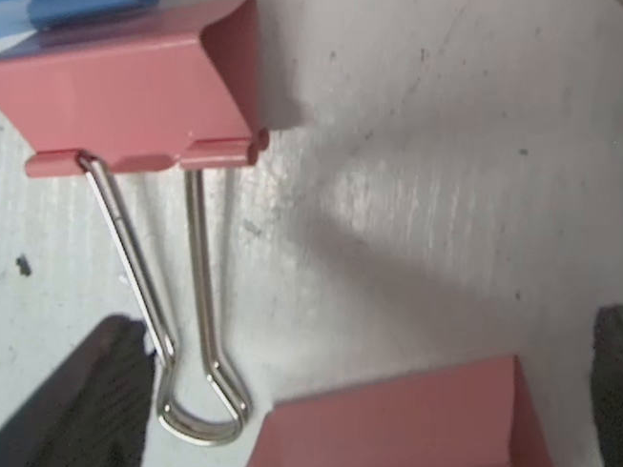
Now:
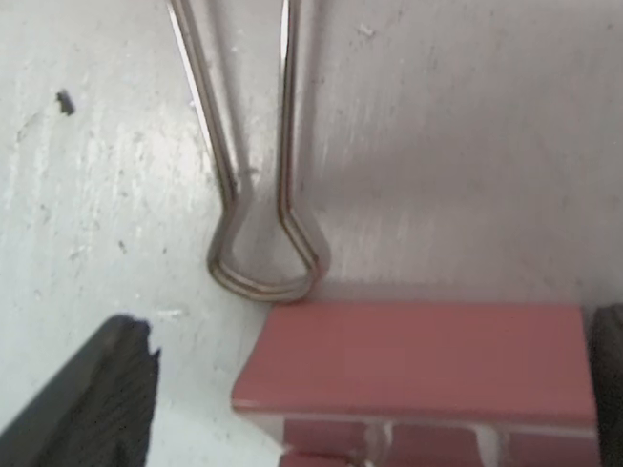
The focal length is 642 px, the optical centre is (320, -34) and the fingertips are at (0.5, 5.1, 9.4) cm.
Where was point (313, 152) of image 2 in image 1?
[228, 319]
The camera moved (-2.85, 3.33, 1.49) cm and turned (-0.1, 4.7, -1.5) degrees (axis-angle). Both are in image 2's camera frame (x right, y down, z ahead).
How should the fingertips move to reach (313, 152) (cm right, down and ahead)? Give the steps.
Match in image 1: (228, 319)
Lens distortion: small
With the camera's turn undone = (228, 319) rotated by (0.1, -4.7, 1.5) degrees = (164, 320)
Disparity in y = 320 - 152 = 168 px
Pixels from centre = 320 - (-34) = 354 px
Depth = (focal length * move down - pixels from centre * move ahead) / disparity = (642 * 3.33 - 354 * 1.49) / 168 = (2137.86 - 527.46) / 168 = 1610.4 / 168 = 9.6 cm
Right of the camera ≈ -0.1 cm
Down from the camera ≈ 2.6 cm
From the fingertips = (right, down, depth) - fingertips = (-0.1, 2.6, 9.6) - (0.5, 5.1, 9.4) = (-0.6, -2.5, 0.2) cm
Between the fingers? no
